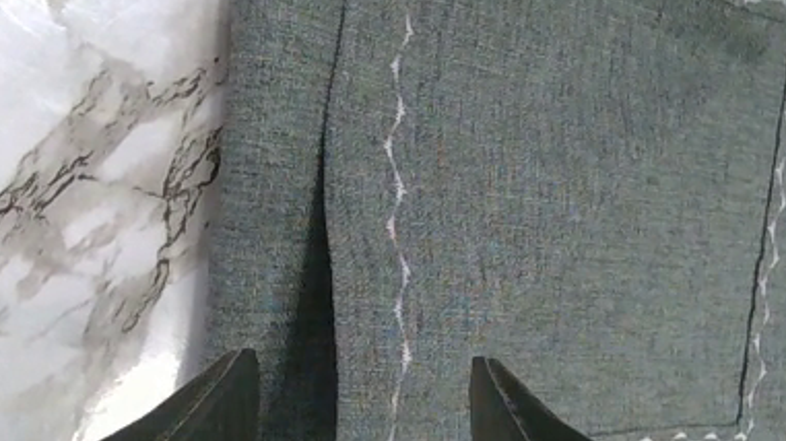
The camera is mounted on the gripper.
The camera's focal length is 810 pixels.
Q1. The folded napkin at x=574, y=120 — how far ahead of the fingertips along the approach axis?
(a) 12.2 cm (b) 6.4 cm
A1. a

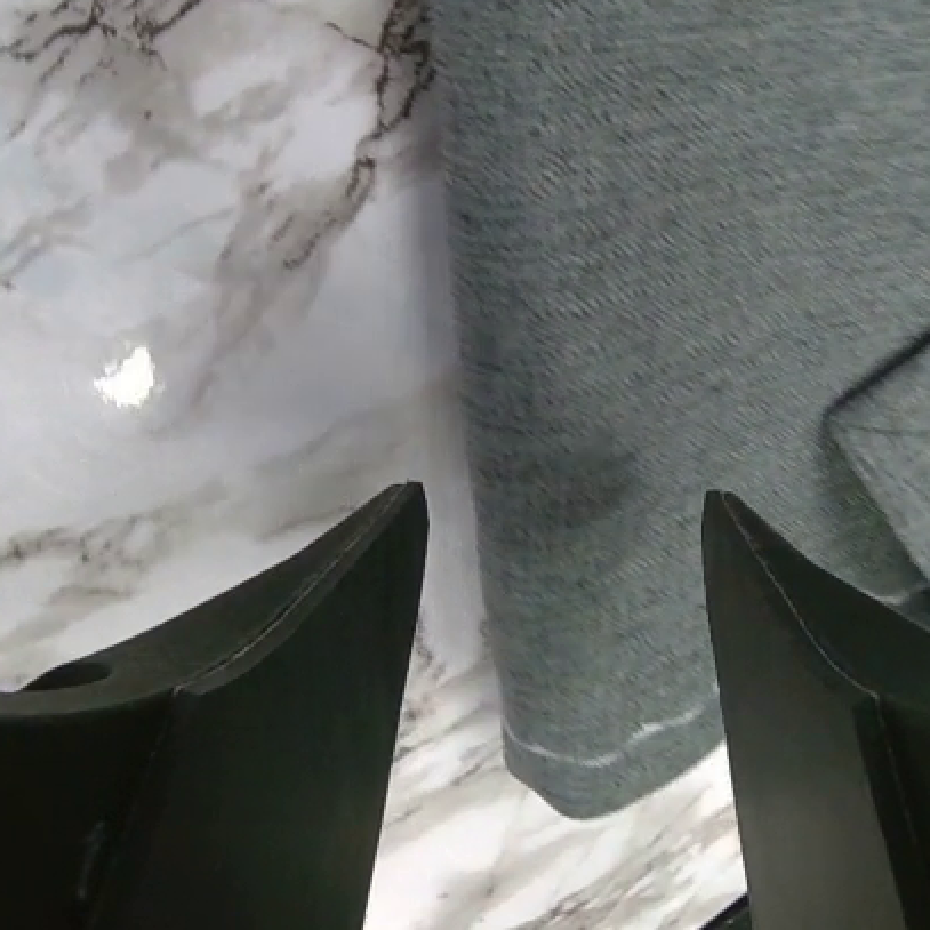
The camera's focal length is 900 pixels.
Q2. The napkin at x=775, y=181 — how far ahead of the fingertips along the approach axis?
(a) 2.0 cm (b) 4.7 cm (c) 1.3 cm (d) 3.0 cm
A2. b

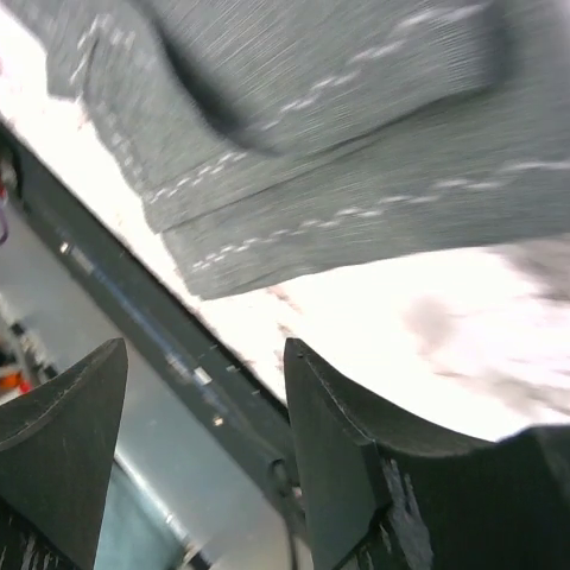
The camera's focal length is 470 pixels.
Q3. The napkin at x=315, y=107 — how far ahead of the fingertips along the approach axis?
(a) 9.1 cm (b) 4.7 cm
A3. a

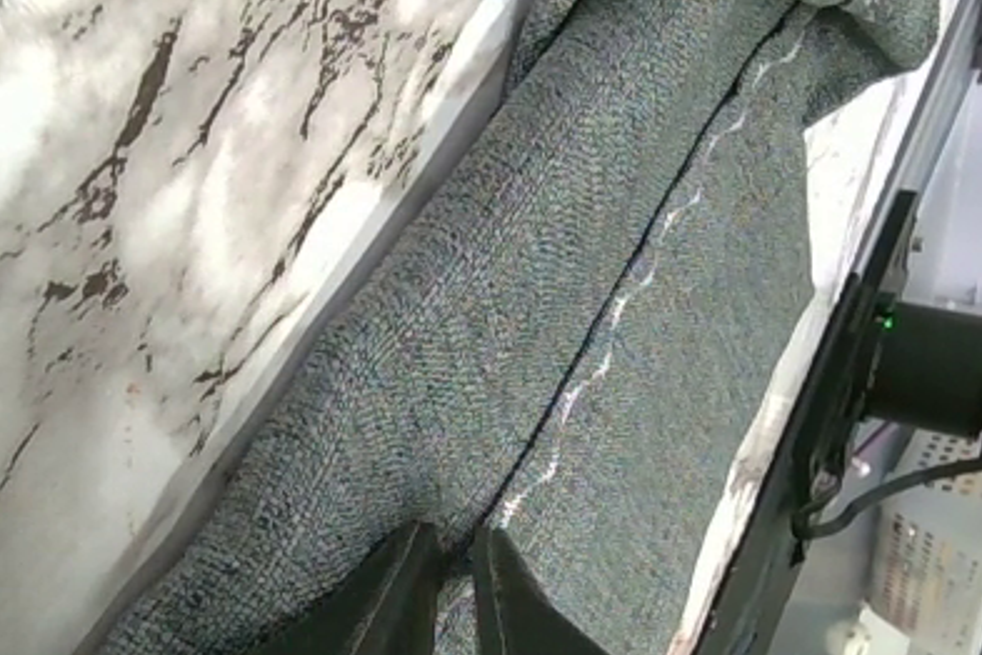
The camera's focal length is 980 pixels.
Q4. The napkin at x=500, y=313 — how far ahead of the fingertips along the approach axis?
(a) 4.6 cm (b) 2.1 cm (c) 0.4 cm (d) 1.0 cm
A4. b

